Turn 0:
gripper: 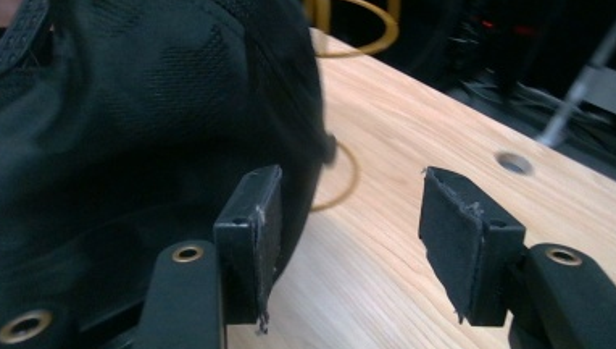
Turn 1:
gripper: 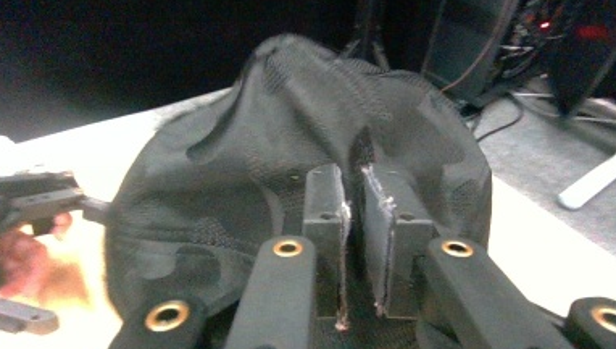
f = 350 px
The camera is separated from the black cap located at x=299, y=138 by 14 cm.
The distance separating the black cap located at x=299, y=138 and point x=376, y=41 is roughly 153 cm.
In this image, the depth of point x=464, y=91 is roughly 158 cm.
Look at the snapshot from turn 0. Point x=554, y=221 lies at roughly 40 cm from the camera.
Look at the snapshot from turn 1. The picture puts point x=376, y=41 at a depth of 153 cm.
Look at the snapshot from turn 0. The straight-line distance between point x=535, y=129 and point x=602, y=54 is 45 cm.
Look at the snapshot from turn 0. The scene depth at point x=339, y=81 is 63 cm.
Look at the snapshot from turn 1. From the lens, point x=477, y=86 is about 153 cm away.
